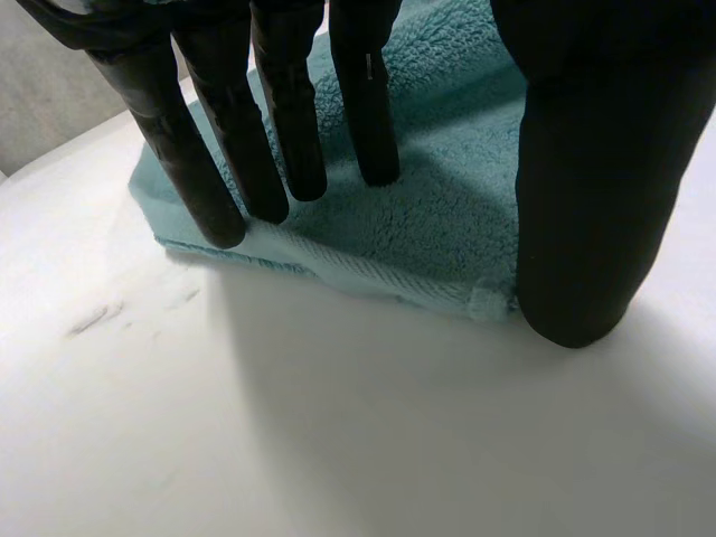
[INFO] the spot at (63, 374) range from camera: 160 millimeters
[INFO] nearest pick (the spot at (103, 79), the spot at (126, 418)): the spot at (126, 418)
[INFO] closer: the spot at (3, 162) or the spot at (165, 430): the spot at (165, 430)
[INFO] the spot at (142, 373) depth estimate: 144 millimeters
